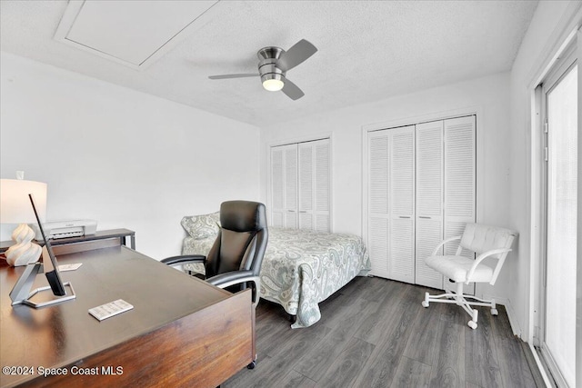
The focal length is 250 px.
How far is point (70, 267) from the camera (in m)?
1.447
